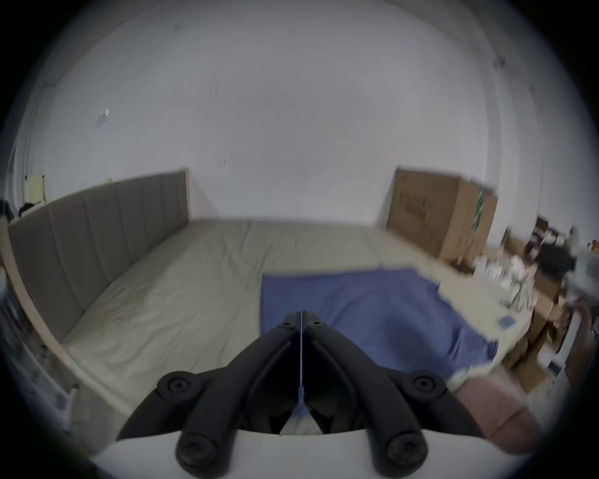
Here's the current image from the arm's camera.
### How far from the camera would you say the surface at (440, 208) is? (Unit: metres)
Approx. 0.767 m

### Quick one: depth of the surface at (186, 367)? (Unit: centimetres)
Approx. 24.9 cm

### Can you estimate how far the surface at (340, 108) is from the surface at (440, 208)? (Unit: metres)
Approx. 0.901 m

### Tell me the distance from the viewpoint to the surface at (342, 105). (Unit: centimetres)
Approx. 96.8 cm

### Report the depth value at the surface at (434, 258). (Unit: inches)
Approx. 31.6 in

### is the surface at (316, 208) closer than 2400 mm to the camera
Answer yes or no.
Yes

